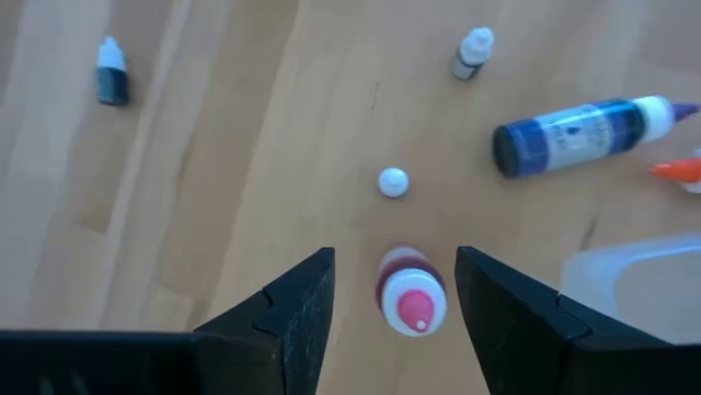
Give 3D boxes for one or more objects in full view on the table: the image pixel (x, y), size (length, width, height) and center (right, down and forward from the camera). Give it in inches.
1. small white dropper bottle: [474, 51], [0.7, 0.7, 1.6], [3.0, -3.5, 9.0] in
2. small white cap: [392, 182], [0.7, 0.7, 1.4], [1.1, -0.4, 9.1] in
3. blue glue bottle: [112, 78], [1.9, 0.6, 0.7], [-6.8, -3.6, 10.2] in
4. small white cap: [111, 55], [1.0, 0.5, 0.7], [-6.8, -4.1, 10.3] in

